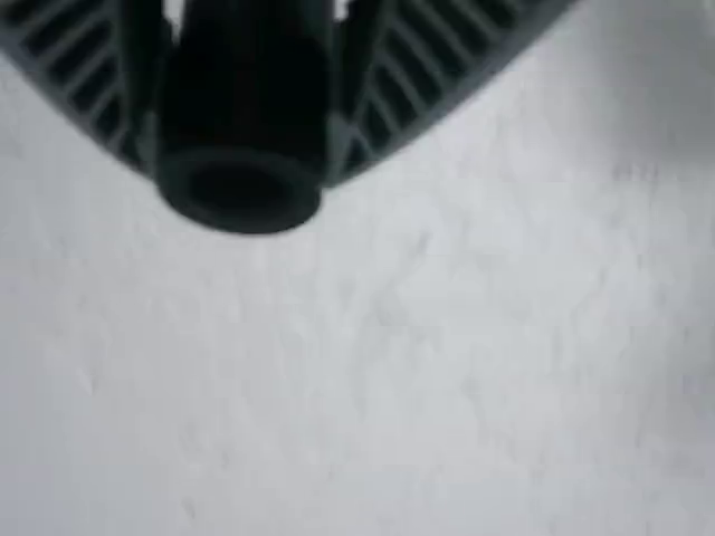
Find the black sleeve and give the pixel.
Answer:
[241, 105]

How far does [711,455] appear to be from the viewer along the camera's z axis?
257mm

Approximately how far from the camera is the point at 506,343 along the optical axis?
0.918 feet

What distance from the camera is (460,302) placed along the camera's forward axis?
0.285 metres
